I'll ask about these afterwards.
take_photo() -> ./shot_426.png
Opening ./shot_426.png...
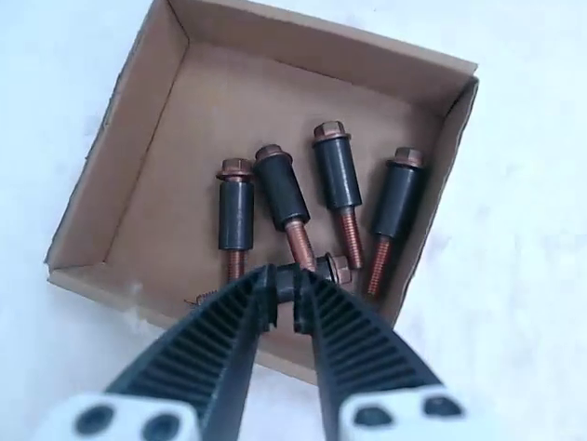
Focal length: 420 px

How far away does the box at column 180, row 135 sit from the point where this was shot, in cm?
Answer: 23.4 centimeters.
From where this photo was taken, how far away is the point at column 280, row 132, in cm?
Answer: 22.8 centimeters.
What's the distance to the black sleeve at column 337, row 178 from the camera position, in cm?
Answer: 20.3 centimeters.
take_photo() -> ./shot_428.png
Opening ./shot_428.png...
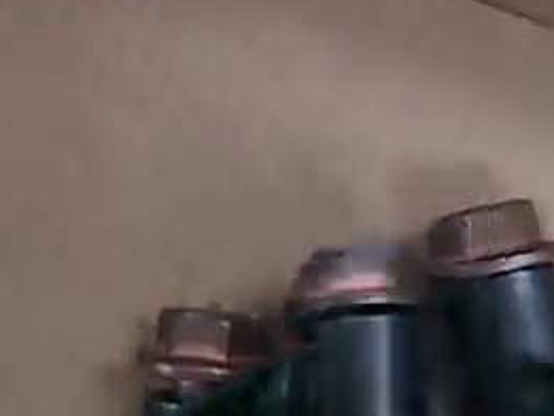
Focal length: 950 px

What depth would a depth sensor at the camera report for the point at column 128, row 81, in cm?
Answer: 16.2 centimeters.
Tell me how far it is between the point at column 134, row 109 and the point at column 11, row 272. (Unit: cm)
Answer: 3.4 centimeters.
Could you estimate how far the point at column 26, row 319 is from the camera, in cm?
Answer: 16.1 centimeters.
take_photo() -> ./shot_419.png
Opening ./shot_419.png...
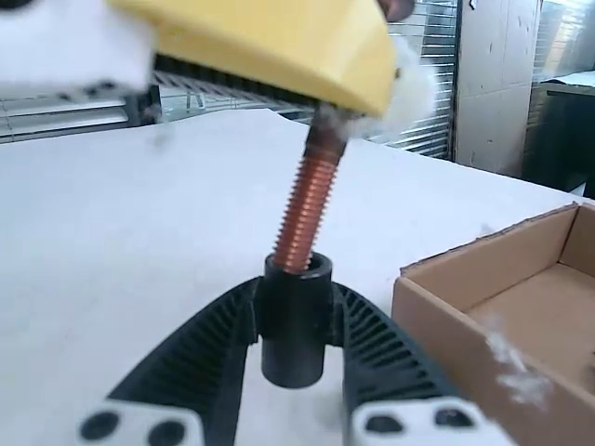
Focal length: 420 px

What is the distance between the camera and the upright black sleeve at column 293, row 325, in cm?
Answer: 11.1 centimeters.
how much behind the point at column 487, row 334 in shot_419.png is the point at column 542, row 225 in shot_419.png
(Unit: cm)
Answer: 9.8 centimeters.
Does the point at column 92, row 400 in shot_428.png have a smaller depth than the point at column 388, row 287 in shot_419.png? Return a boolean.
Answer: True
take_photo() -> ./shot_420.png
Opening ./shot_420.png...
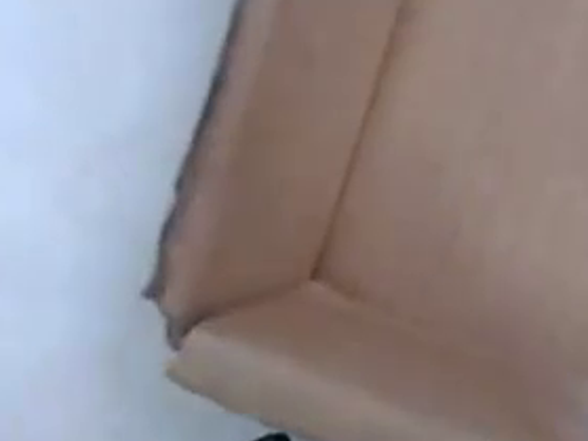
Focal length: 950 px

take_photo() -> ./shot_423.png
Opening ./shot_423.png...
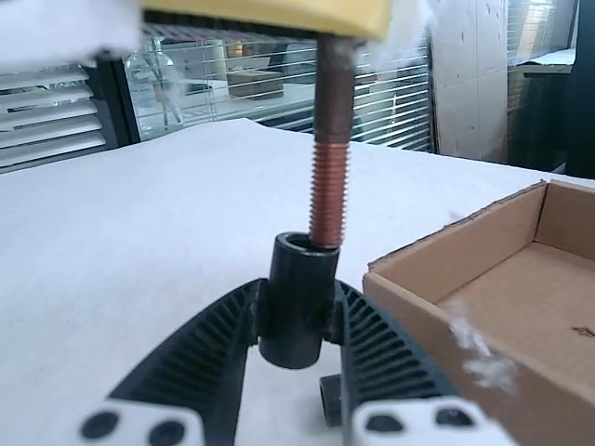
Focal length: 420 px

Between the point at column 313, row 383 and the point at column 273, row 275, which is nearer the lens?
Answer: The point at column 273, row 275.
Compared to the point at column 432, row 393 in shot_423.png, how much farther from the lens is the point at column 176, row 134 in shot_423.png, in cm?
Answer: 59.5 centimeters.
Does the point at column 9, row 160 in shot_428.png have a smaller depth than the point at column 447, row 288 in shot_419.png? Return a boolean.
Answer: True
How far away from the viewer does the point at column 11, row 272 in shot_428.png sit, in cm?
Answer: 16.2 centimeters.
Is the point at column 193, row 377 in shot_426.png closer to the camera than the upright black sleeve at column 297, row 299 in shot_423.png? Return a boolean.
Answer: True
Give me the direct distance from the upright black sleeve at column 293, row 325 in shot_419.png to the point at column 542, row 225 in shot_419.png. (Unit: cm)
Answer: 19.7 centimeters.
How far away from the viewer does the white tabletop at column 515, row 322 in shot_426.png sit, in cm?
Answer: 20.5 centimeters.
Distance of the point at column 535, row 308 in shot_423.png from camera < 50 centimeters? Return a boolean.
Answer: True
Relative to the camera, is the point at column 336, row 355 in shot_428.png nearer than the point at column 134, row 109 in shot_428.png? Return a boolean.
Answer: True
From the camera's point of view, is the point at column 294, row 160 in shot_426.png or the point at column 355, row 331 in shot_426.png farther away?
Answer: The point at column 294, row 160 in shot_426.png.
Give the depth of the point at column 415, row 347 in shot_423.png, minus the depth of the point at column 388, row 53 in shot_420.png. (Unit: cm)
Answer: -3.4 centimeters.
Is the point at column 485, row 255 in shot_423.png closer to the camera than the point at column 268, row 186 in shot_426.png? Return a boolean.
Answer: False
